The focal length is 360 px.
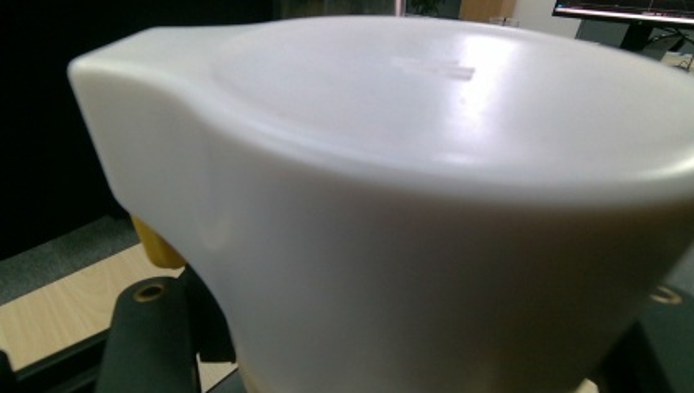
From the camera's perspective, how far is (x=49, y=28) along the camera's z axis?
32.65 inches

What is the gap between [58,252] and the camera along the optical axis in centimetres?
124.4

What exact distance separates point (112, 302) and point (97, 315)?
21 millimetres

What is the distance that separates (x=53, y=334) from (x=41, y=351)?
20 mm

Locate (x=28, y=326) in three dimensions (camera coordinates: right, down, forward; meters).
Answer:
(-0.368, 0.150, 0.410)

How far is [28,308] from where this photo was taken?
0.43 meters

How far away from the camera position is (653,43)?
1.69 metres

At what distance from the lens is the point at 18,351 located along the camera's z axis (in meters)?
0.39

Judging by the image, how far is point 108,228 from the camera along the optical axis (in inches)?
54.11

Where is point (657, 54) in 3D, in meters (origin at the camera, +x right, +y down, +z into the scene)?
(1.480, -0.678, 1.678)

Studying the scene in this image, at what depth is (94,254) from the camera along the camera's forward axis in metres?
1.25

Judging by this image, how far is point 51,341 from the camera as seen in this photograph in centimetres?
39.7

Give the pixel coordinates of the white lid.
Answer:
(410, 164)
